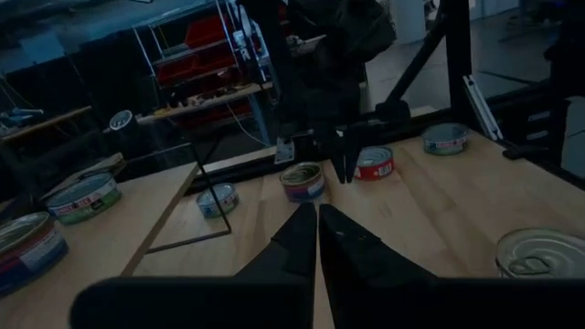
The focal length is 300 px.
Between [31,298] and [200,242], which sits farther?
[200,242]

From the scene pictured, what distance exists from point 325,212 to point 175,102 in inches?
125.48

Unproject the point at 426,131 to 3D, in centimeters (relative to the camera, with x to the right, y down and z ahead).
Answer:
(27.1, -7.5, 60.4)

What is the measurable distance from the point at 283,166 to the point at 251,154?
6.77 inches

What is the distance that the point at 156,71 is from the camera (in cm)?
351.8

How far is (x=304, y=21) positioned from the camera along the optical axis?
0.403 metres

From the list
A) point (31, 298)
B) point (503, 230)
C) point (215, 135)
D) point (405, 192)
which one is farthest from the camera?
point (215, 135)

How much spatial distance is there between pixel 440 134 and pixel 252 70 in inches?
94.47

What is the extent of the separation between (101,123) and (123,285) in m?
4.280

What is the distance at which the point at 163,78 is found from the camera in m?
3.517

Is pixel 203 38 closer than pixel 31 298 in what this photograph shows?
No

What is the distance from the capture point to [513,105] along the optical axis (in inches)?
24.80

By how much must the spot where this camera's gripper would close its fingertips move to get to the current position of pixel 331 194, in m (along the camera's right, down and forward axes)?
(0.060, 0.031, 0.448)

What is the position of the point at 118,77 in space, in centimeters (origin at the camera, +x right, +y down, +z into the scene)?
(-212.0, -109.2, 354.0)

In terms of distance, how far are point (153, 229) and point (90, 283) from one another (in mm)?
76

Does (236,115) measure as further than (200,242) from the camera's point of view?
Yes

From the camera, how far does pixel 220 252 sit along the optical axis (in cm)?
48.9

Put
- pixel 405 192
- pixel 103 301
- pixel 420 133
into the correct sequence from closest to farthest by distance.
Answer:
pixel 103 301
pixel 405 192
pixel 420 133

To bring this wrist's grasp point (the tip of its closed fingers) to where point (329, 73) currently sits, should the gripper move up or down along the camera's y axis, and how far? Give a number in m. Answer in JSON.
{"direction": "up", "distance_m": 0.149}

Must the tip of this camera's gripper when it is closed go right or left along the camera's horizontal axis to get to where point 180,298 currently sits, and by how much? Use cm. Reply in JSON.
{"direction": "left", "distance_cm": 2.4}

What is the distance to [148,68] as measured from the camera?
11.740 ft

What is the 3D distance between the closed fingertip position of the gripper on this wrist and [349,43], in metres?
0.299

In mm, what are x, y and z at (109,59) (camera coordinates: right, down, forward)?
(-2220, -1296, 3521)

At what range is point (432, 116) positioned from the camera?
2.282ft

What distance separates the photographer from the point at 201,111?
132.18 inches

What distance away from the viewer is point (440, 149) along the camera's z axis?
56.3cm

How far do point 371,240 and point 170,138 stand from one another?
3737mm
